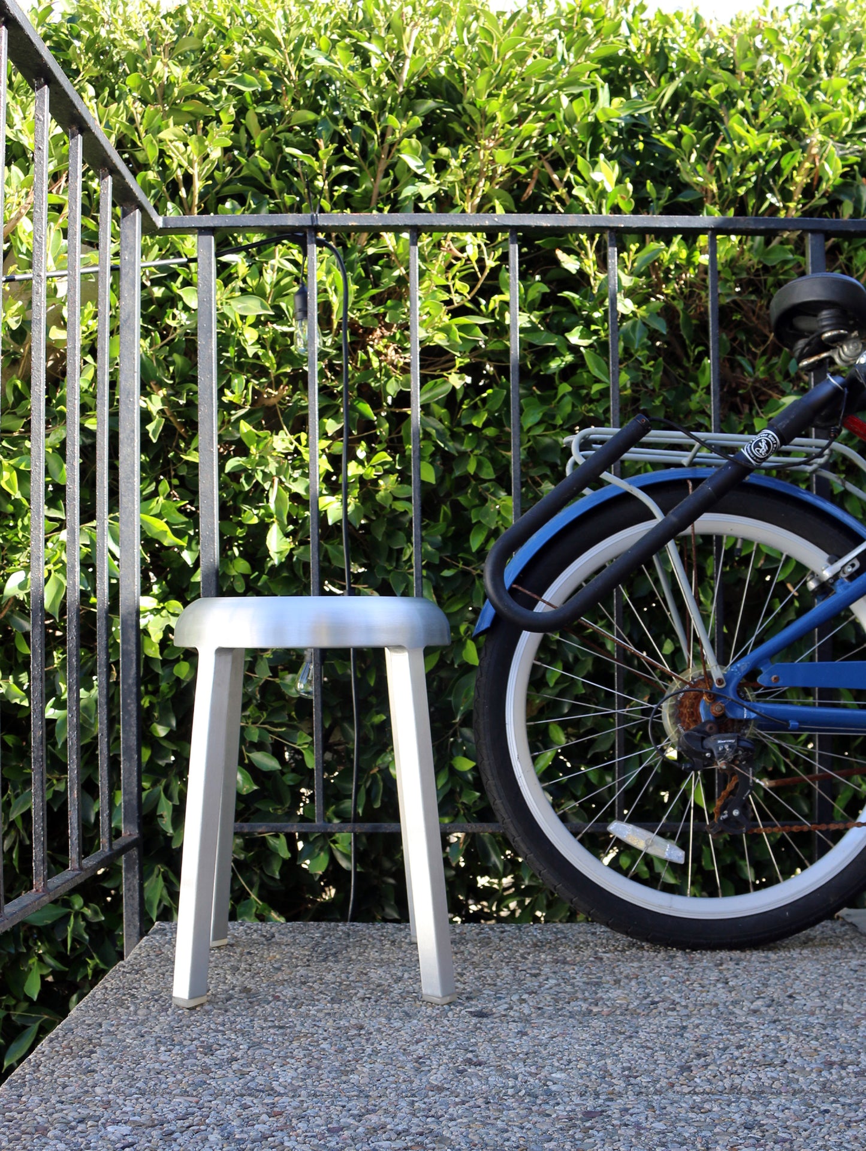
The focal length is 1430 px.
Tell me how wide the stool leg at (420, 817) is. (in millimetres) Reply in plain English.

The span of the stool leg at (420, 817) from edge to edge is 38mm.

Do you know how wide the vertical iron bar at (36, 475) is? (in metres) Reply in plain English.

Width-wise, the vertical iron bar at (36, 475) comes in at 0.012m.

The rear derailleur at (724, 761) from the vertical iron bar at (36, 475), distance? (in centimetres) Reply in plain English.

The vector from the rear derailleur at (724, 761) to the vertical iron bar at (36, 475) has a length of 89.5cm.

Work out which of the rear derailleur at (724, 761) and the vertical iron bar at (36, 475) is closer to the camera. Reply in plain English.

Looking at the rear derailleur at (724, 761) and the vertical iron bar at (36, 475), the camera sits closer to the vertical iron bar.

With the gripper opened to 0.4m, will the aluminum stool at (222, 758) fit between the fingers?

Yes

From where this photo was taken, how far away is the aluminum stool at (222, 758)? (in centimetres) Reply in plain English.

The z-distance from the camera to the aluminum stool at (222, 758) is 157.2cm.

